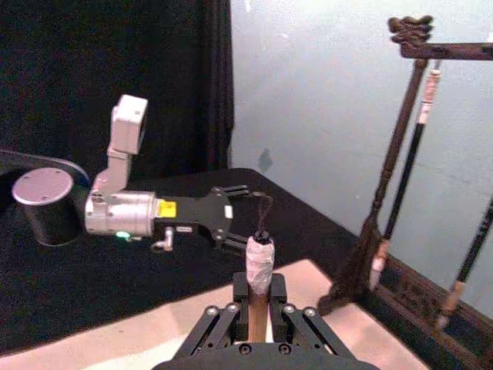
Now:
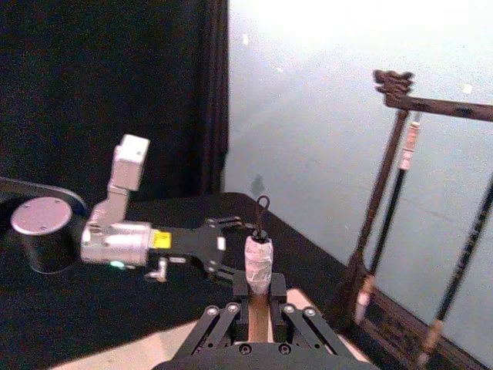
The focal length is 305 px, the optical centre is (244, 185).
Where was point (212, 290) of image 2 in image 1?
[221, 258]
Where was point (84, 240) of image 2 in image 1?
[87, 211]
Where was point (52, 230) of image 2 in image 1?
[54, 200]
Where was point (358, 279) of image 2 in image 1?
[372, 245]
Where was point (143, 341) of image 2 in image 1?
[155, 311]
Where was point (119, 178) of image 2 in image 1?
[118, 141]
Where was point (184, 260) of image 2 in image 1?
[191, 229]
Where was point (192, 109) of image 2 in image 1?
[196, 83]
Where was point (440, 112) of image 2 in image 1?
[464, 56]
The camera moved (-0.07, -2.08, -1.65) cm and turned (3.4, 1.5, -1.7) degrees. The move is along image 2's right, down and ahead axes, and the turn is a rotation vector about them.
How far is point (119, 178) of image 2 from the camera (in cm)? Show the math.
Same point in image 1: (118, 141)
Lens distortion: small
Corrected for the turn = (118, 141) rotated by (-3.4, -1.5, 1.7) degrees = (111, 155)
Shift in y = 155 − 178 = -23 px
Pixels from centre = 155 − 185 = -30 px
Depth = (focal length × move down − pixels from centre × move ahead) / shift = (305 × (-2.08) − (-30) × (-1.65)) / (-23) = (-634.4 − 49.5) / (-23) = -683.9 / (-23) = 29.7 cm
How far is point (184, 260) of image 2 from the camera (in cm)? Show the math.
Same point in image 1: (191, 229)
Lens distortion: small
Corrected for the turn = (191, 229) rotated by (-3.4, -1.5, 1.7) degrees = (181, 246)
Shift in y = 246 − 260 = -14 px
Pixels from centre = 246 − 185 = 61 px
Depth = (focal length × move down − pixels from centre × move ahead) / shift = (305 × (-2.08) − 61 × (-1.65)) / (-14) = (-634.4 − (-100.65)) / (-14) = -533.75 / (-14) = 38.1 cm
